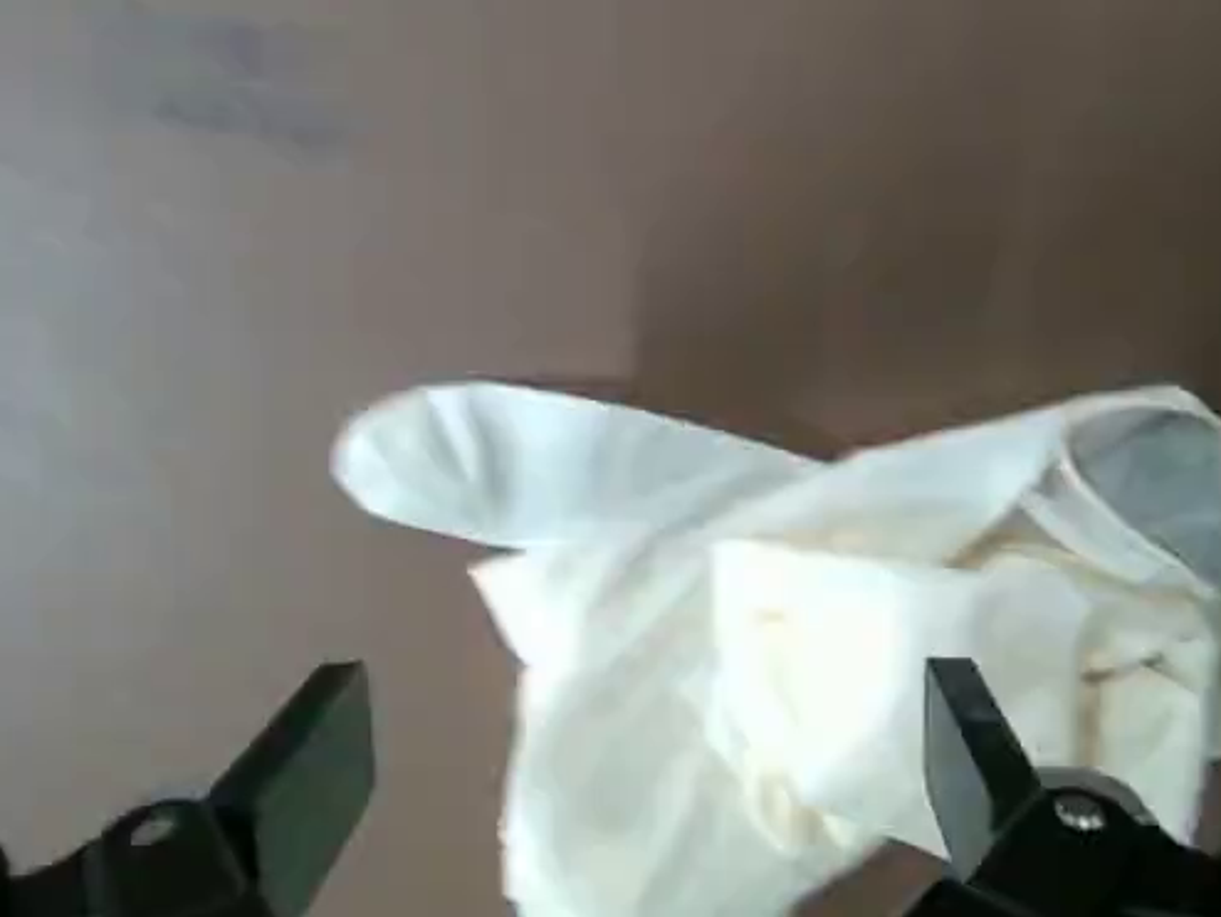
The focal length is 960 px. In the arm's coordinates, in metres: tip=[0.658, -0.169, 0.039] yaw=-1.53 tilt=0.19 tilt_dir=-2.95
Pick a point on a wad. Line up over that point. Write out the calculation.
Wad: pixel (853, 604)
Going straight down, the gripper lands at: (658, 578)
Gap right in the picture ≈ 0.035 m
Gap up in the picture ≈ 0.002 m
Picture right, in the arm's axes = (cos(yaw), sin(yaw)) = (cos(-1.53), sin(-1.53)) = (0.041, -0.999)
Picture up, in the arm's axes = (-sin(yaw), cos(yaw)) = (0.999, 0.041)
Move = gap right × picture right + gap up × picture up = 0.035 × (0.041, -0.999) + 0.002 × (0.999, 0.041) = (0.003, -0.035) m
New position = tip + move = (0.658, -0.169) + (0.003, -0.035) = (0.661, -0.204) m
Length of the move = √(0.003² + (-0.035)²) = 0.035 m
Lined up to begin with (within 0.02 m)? 0.035 ≥ 0.02, so no
